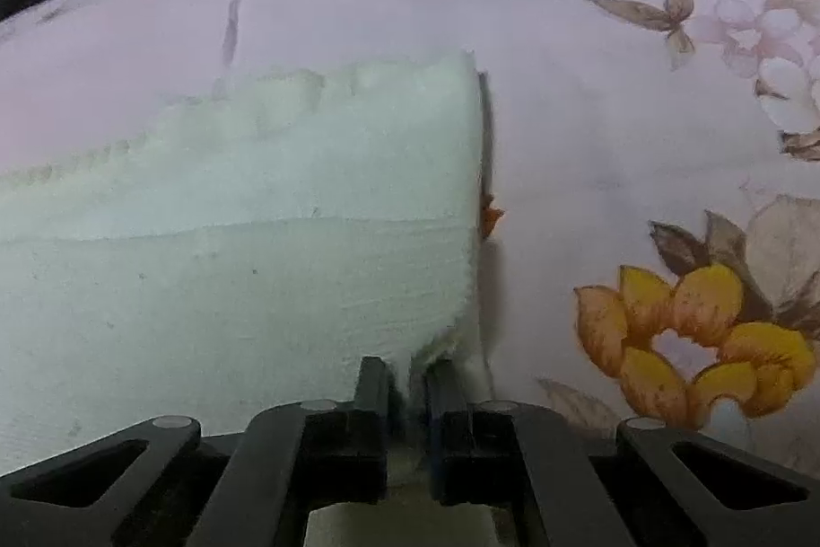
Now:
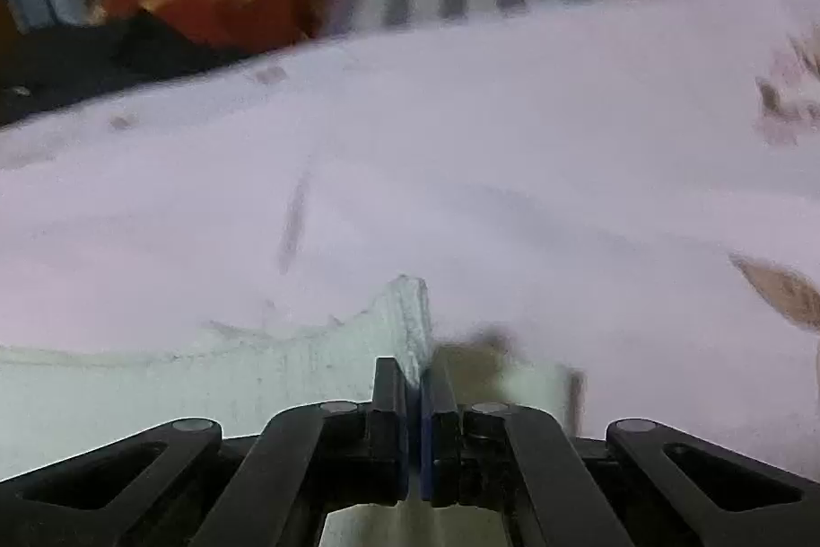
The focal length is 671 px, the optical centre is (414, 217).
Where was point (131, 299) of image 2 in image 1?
[97, 111]
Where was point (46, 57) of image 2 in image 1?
out of view
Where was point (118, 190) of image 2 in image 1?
[64, 53]
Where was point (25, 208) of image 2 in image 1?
out of view
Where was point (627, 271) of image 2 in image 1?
[506, 10]
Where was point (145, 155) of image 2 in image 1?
[83, 26]
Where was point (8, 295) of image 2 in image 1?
out of view
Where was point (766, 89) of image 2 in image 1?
out of view
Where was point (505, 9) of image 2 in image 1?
out of view
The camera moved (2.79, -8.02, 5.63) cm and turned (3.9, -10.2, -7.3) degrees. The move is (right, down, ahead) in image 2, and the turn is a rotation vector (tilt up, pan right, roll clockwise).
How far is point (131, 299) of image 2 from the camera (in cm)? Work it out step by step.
Same point in image 1: (97, 111)
Lens distortion: too large to triangulate
Depth ≈ 26.4 cm
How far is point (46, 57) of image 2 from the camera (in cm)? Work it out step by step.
Same point in image 1: out of view, so can't triangulate
Depth ≈ 98.9 cm
